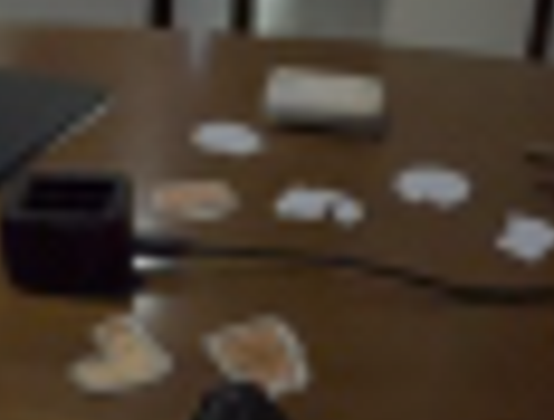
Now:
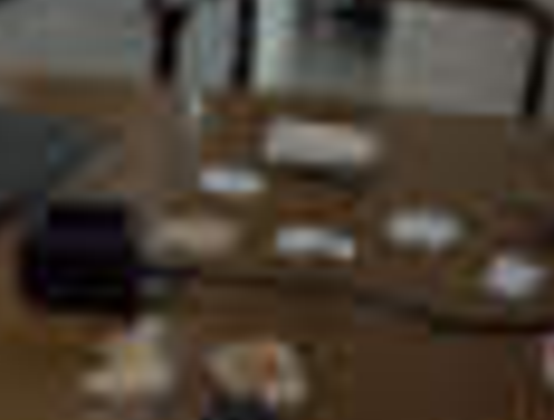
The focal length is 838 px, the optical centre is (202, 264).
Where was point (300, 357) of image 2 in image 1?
[303, 339]
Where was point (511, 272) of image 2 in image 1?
[526, 232]
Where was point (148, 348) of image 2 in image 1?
[141, 333]
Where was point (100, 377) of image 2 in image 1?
[90, 368]
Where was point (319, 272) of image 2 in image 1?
[324, 239]
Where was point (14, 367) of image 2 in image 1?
out of view
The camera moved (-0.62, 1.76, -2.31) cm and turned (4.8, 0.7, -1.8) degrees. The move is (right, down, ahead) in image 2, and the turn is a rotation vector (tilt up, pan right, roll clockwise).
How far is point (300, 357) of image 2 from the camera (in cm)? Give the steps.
Same point in image 1: (303, 339)
Lens distortion: small
Corrected for the turn = (303, 339) rotated by (-4.8, -0.7, 1.8) degrees = (290, 413)
Parallax in y = 413 − 357 = 56 px
Pixels from centre = 413 − 264 = 149 px
Depth = (focal length × move down − pixels from centre × move ahead) / parallax = (838 × 1.76 − 149 × (-2.31)) / 56 = (1474.88 − (-344.19)) / 56 = 1819.07 / 56 = 32.5 cm
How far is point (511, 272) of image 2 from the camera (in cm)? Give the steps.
Same point in image 1: (526, 232)
Lens distortion: too large to triangulate
Estimated depth ≈ 40.1 cm
